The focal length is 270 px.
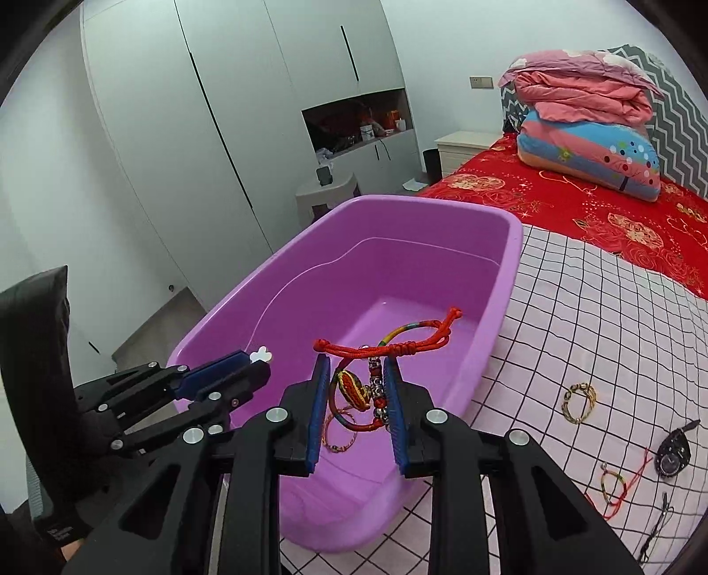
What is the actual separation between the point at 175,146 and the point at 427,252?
4.238ft

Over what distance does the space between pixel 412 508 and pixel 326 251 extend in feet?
1.12

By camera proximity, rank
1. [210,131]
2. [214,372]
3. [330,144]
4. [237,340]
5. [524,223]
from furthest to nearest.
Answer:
[330,144], [210,131], [524,223], [237,340], [214,372]

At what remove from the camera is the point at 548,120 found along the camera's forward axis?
0.61 m

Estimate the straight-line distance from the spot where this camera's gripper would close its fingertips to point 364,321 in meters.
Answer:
0.32

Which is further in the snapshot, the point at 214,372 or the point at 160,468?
the point at 214,372

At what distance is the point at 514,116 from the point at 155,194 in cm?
202.0

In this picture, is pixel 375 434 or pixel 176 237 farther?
pixel 176 237

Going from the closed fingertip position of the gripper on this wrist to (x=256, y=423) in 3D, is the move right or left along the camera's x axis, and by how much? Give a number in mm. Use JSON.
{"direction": "left", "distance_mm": 31}

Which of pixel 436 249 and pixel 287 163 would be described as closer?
pixel 436 249

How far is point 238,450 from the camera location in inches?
2.39

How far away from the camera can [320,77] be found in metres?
1.23

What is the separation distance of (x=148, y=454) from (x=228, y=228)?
143.9 centimetres

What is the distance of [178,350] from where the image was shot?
229 mm

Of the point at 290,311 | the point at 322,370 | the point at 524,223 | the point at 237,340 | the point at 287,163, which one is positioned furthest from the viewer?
the point at 287,163

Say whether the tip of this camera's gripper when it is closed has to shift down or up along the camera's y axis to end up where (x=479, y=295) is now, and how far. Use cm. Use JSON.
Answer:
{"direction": "up", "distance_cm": 4.5}

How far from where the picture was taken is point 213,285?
4.514 feet

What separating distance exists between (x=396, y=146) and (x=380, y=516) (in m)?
2.24

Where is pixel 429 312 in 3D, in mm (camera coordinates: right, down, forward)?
(119, 18, 427)

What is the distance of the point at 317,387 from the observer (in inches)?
3.67

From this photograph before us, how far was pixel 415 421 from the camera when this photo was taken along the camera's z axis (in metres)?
0.08

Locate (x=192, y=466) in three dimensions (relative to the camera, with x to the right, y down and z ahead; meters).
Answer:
(-0.043, 0.043, 0.052)

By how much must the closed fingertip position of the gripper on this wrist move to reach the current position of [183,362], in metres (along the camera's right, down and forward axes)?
(-0.176, 0.025, 0.101)

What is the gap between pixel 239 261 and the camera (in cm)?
143.1

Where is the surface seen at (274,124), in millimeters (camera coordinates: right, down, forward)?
(-448, -967, 1212)

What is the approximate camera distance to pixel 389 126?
1936 mm

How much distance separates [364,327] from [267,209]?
123.5 centimetres
